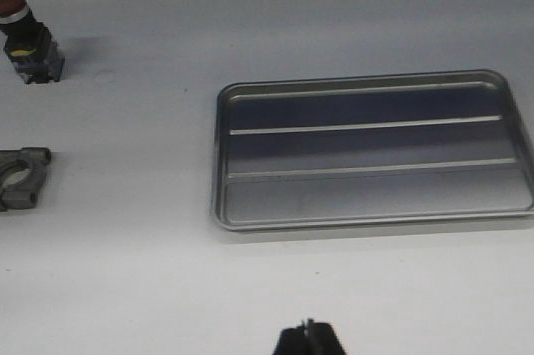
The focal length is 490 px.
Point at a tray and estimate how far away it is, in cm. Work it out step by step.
Position in the image: (425, 147)
Endpoints: (217, 159), (530, 142)
Apparent size = sqrt((530 - 217)**2 + (159 - 142)**2) = 313 px
Physical size ~ 23.4 cm
Distance = focal length * physical size / apparent size = 490 * 23.4 / 313 = 36.6 cm
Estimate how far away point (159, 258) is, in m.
0.338
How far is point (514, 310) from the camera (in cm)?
30.6
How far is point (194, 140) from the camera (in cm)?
39.4
